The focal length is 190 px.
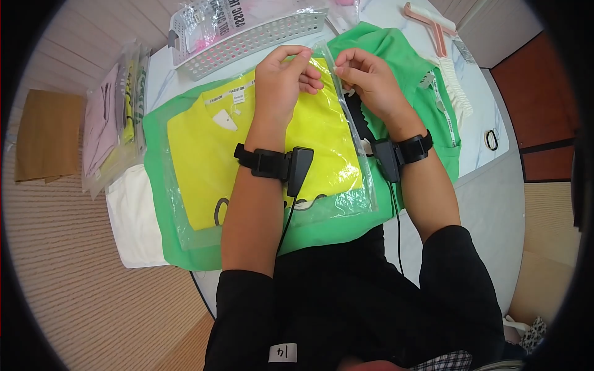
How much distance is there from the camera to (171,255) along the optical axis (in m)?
0.315

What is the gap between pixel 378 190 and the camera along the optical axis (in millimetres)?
287

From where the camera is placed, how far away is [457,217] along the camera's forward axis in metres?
0.225

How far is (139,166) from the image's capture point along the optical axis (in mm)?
314

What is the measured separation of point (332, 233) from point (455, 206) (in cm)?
21.6

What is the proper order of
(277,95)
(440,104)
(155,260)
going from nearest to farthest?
(277,95)
(440,104)
(155,260)

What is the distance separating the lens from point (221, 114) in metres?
0.300

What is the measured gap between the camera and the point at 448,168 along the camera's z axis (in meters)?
0.282

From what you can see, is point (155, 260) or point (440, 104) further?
point (155, 260)

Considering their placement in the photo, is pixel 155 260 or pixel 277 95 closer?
pixel 277 95

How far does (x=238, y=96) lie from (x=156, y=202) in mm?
270

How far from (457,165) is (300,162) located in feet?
1.041

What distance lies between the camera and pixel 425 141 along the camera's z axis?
0.746ft

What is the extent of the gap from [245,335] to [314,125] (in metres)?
0.319

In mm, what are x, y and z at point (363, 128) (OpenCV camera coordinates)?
(113, -91, 295)

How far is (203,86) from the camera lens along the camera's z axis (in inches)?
11.72

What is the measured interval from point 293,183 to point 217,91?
0.225 m

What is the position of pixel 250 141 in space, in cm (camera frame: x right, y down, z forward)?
(-5.7, -5.3, 23.4)

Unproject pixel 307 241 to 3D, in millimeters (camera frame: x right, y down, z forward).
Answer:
(21, 94, 304)

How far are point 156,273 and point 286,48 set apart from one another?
1.153 metres

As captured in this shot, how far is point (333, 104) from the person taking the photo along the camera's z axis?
276mm

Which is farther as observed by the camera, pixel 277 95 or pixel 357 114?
pixel 357 114

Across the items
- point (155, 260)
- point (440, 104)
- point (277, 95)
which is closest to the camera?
point (277, 95)
